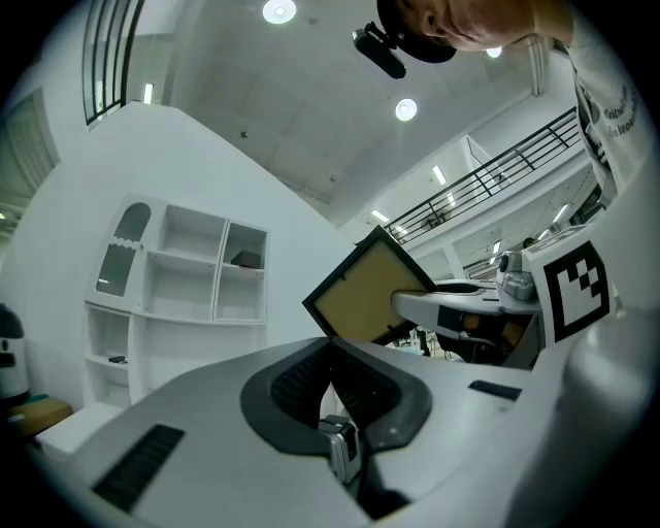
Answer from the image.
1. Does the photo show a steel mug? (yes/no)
no
2. Do you see a white shelf anywhere? (yes/no)
yes
3. Estimate the camera's range to the spot at pixel <363, 276>.
Estimated at 19 cm.
